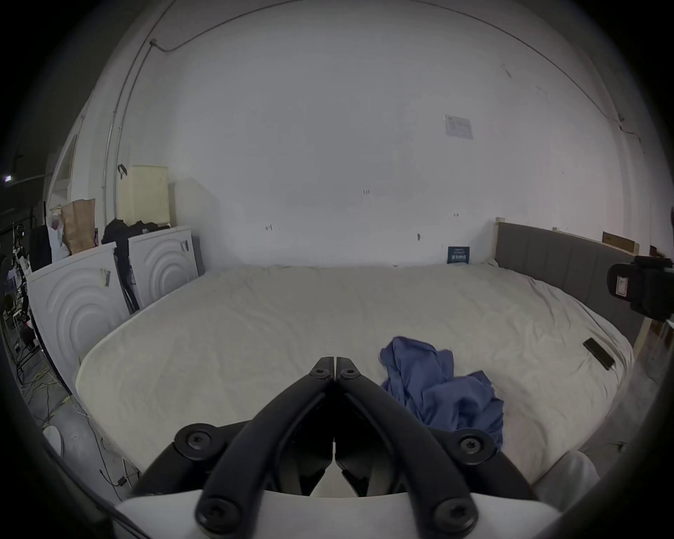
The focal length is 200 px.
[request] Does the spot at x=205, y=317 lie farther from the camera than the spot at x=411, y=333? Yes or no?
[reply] yes
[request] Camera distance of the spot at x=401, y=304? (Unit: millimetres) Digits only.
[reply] 689
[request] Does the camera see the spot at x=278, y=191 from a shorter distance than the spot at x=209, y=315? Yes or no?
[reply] no
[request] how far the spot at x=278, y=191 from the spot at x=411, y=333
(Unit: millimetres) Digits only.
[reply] 1129
